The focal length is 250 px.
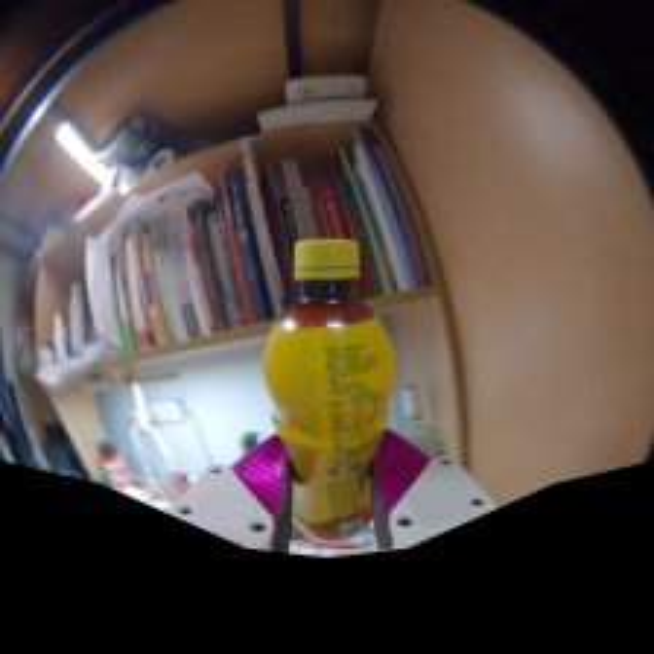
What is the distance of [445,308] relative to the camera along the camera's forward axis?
1.211ft

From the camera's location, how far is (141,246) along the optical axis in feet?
1.235

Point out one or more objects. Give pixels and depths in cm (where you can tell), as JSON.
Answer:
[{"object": "wooden bookshelf", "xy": [182, 348], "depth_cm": 33.5}, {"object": "yellow bottle", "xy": [328, 401]}]

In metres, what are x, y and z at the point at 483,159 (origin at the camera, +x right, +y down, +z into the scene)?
(0.173, -0.187, 0.197)

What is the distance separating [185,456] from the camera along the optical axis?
0.666 meters

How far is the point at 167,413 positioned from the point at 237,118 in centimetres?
87.5

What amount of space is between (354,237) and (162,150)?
480mm

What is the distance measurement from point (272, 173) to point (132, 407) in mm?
852

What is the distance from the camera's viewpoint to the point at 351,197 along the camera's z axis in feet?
1.398

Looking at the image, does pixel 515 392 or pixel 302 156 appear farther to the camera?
pixel 302 156

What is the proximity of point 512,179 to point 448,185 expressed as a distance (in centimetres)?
13.0

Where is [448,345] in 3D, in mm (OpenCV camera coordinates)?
(185, 31, 364)

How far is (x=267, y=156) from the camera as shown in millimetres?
412

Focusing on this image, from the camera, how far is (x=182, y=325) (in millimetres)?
389

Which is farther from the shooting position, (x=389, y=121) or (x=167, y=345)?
(x=389, y=121)

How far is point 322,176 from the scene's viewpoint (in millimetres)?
438

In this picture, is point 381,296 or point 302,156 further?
point 302,156

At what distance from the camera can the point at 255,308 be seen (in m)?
0.371
